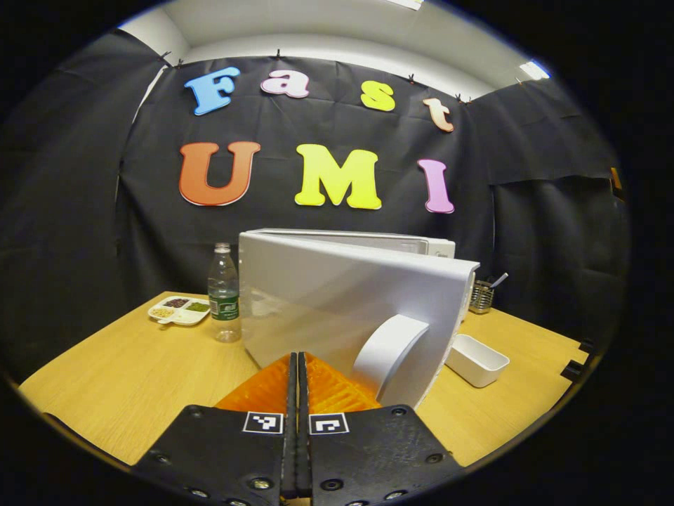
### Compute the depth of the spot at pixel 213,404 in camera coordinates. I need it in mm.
The spot at pixel 213,404 sits about 192 mm away.

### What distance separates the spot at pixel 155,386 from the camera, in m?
It's roughly 0.179 m from the lens.

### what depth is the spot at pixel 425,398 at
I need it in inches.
It's 9.8 in away.

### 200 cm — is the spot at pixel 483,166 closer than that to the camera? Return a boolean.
True

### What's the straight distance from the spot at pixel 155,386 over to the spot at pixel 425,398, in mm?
Around 395 mm, point to point.

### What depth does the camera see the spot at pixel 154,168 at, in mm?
547 mm.

